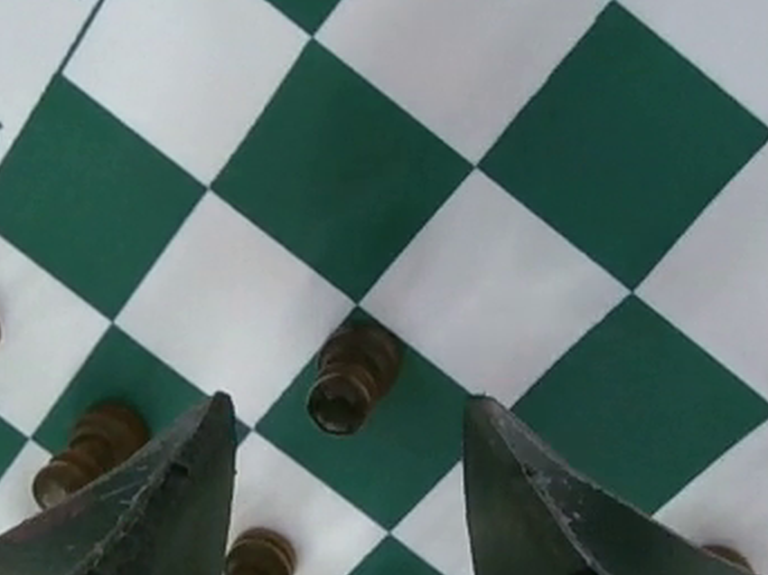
| the board seen at (x=641, y=135) distance (gripper tips) | 7 cm |
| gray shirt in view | no |
